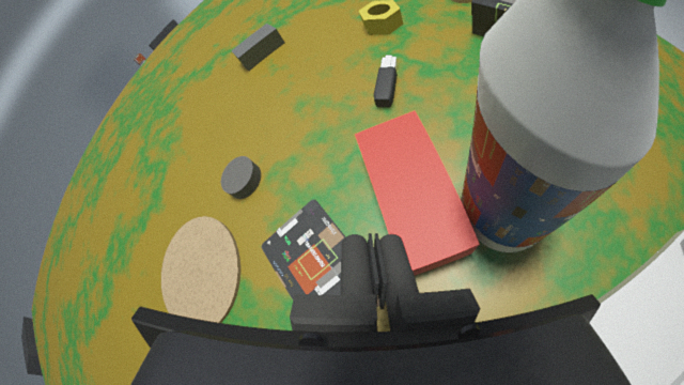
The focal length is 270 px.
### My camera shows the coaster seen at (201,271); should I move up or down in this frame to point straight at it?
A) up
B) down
B

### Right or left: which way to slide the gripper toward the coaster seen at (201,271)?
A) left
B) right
A

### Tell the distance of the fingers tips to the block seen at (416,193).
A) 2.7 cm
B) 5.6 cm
B

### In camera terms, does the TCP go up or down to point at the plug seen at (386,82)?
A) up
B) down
A

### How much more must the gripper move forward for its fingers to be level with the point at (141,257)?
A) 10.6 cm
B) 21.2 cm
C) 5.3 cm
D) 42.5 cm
A

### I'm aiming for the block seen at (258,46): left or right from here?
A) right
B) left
B

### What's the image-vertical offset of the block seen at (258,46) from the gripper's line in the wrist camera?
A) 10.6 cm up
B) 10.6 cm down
A

